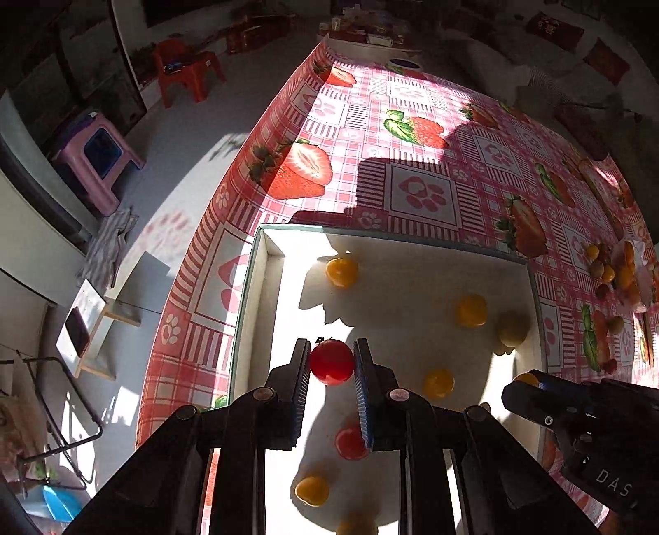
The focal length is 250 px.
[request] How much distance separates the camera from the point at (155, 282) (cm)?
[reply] Approx. 75.8 cm
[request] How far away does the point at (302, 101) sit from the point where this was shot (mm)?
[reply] Approx. 250 mm
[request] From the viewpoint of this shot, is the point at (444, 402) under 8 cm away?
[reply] No
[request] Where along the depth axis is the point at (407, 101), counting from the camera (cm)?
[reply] Approx. 30.1 cm
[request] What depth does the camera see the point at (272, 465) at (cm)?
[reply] Approx. 12.7 cm
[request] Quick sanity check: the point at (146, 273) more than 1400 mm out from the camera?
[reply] No
